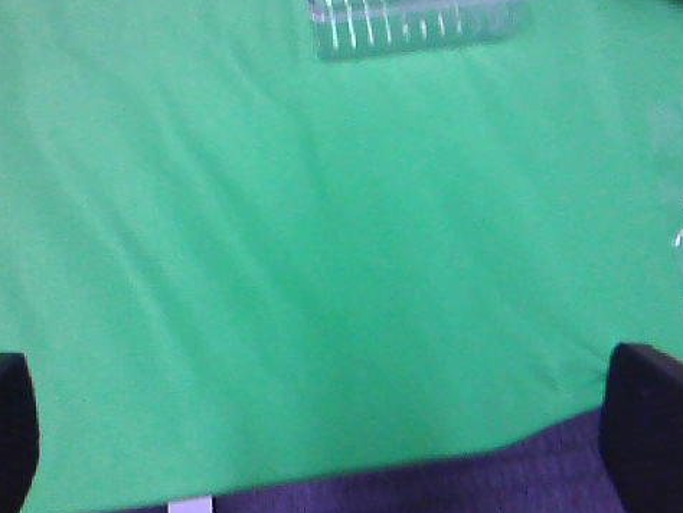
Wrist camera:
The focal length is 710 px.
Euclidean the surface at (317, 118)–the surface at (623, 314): 19.5cm.
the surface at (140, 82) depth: 41.8cm.
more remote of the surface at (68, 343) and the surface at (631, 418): The surface at (68, 343).
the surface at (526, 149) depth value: 40.4cm.
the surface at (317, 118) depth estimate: 41.0cm.
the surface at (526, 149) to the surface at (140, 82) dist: 23.0cm.
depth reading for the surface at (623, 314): 36.8cm.
